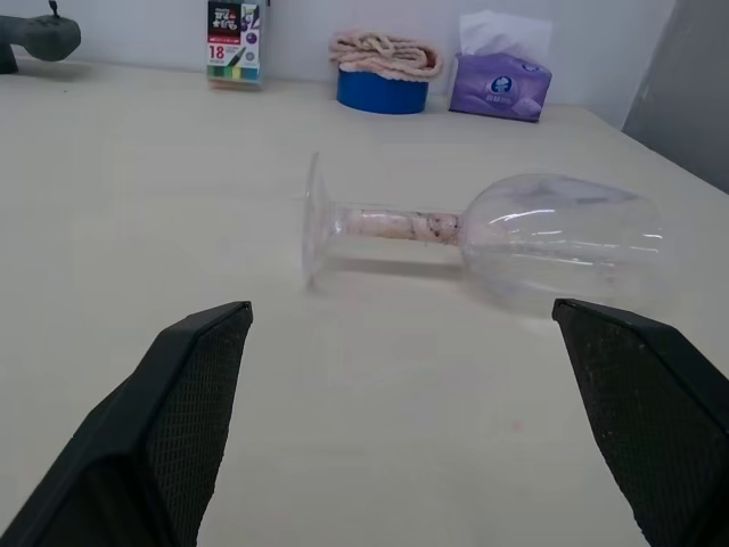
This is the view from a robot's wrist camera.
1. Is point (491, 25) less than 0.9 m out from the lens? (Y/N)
Y.
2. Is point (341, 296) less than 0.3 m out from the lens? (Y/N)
Y.
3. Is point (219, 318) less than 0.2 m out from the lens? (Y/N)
Y.
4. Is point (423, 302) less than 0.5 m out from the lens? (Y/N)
Y.
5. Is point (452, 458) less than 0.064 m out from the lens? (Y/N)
N.
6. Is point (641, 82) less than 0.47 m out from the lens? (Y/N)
N.
